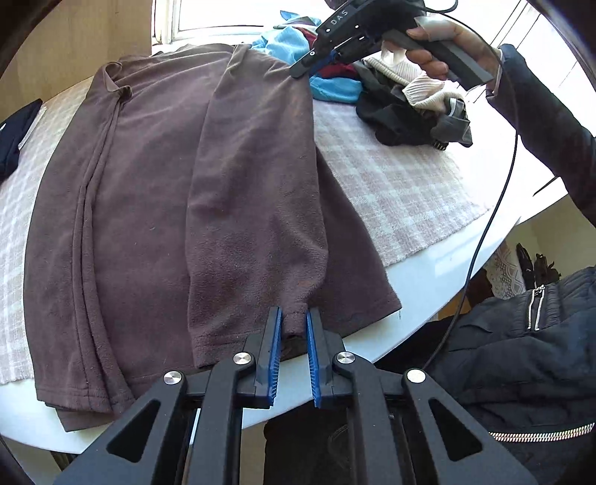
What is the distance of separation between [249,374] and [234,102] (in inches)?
10.38

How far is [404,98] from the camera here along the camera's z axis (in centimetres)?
26.0

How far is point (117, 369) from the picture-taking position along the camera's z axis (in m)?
0.115

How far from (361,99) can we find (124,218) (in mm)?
346

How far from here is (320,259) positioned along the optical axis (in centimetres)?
15.5

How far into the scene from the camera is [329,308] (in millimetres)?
165

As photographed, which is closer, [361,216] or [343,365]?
[343,365]

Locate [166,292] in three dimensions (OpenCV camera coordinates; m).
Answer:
(-0.095, 0.030, 0.147)

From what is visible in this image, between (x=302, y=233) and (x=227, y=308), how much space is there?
2.91 inches

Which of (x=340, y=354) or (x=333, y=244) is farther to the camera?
(x=333, y=244)

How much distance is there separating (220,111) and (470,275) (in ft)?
1.138

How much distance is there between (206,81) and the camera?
23.6cm

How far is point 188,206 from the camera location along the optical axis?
0.170 meters

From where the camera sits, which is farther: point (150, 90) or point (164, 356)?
point (150, 90)

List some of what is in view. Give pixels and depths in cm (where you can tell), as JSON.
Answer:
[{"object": "dark jacket", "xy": [520, 335]}, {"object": "cable", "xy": [495, 208]}, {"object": "checked cloth", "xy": [391, 186], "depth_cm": 24.8}, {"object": "brown fleece sweater", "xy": [148, 193], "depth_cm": 17.0}]

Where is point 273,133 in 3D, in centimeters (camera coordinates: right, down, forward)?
(-2.1, -11.2, 19.6)

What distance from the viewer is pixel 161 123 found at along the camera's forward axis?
0.642 feet

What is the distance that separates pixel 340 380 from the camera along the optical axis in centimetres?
7.0
